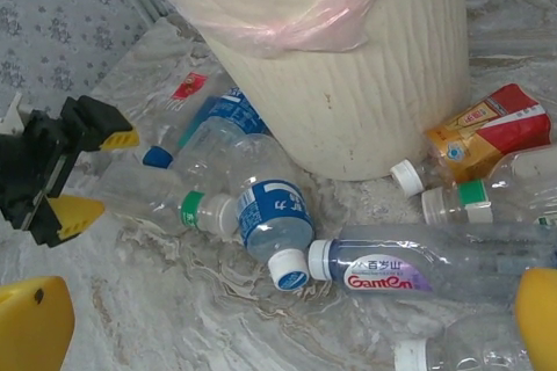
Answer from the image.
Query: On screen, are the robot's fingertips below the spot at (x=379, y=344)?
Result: No.
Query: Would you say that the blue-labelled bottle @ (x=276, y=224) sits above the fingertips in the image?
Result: Yes.
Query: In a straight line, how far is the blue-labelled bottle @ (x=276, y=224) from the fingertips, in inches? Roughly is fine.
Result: Around 11in.
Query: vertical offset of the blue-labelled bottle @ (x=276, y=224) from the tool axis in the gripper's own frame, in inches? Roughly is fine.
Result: 7in down.
